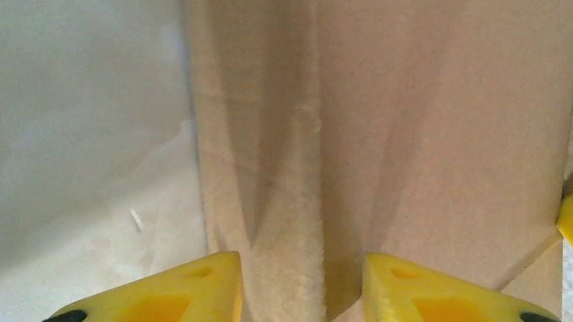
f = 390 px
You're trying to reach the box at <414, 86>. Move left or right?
right
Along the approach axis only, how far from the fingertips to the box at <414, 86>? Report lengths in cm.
3.6
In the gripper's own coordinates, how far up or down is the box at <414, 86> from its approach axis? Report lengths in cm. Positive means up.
+3.4
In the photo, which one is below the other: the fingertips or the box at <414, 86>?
the fingertips
